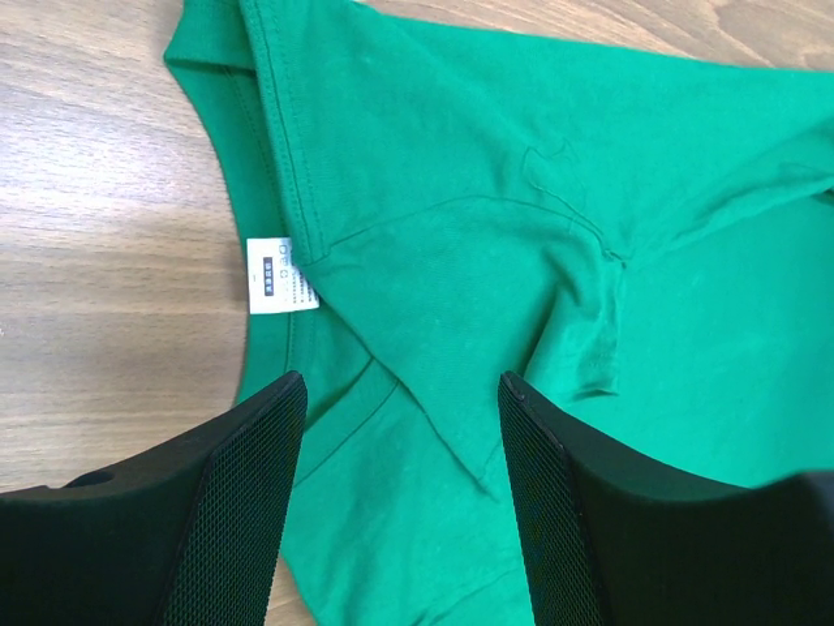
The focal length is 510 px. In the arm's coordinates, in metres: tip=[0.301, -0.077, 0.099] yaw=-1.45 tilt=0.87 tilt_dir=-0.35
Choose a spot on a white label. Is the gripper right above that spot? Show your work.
White label: pixel (279, 290)
Going straight down, the gripper lands at: (315, 334)
Error right in the image: about -0.016 m
Error up in the image: about 0.020 m
Image right, in the arm's axes = (cos(yaw), sin(yaw)) = (cos(-1.45), sin(-1.45)) = (0.121, -0.993)
Image up, in the arm's axes = (-sin(yaw), cos(yaw)) = (0.993, 0.121)
Move = error right * image right + error up * image up = -0.016 * (0.121, -0.993) + 0.020 * (0.993, 0.121) = (0.018, 0.018) m
Target = tip + move = (0.301, -0.077) + (0.018, 0.018) = (0.319, -0.059) m
Length of the move = sqrt(0.018^2 + 0.018^2) = 0.025 m
Lined up (within 0.02 m)? 0.025 >= 0.02, so no
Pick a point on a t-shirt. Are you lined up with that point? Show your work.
T-shirt: pixel (594, 221)
Going straight down, the gripper lands at: (315, 334)
Error right in the image: about 0.160 m
Error up in the image: about 0.051 m
Image right, in the arm's axes = (cos(yaw), sin(yaw)) = (cos(-1.45), sin(-1.45)) = (0.121, -0.993)
Image up, in the arm's axes = (-sin(yaw), cos(yaw)) = (0.993, 0.121)
Move = error right * image right + error up * image up = 0.160 * (0.121, -0.993) + 0.051 * (0.993, 0.121) = (0.070, -0.153) m
Target = tip + move = (0.301, -0.077) + (0.070, -0.153) = (0.371, -0.230) m
Length of the move = sqrt(0.070^2 + (-0.153)^2) = 0.168 m
Lined up (within 0.02 m)? 0.168 >= 0.02, so no
